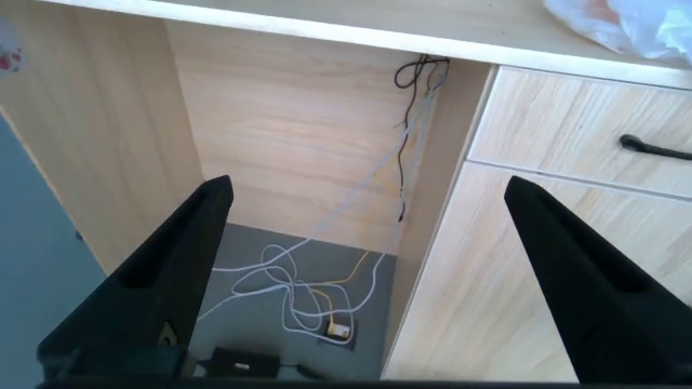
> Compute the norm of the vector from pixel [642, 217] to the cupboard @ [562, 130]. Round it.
20 centimeters.
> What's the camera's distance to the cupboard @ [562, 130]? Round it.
45 centimeters.
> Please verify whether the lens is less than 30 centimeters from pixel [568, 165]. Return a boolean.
False
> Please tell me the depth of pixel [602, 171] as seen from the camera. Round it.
47 centimeters.
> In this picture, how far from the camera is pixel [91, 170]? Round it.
77 centimeters.
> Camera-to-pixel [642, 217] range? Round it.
51 centimeters.
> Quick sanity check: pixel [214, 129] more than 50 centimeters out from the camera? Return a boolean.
True
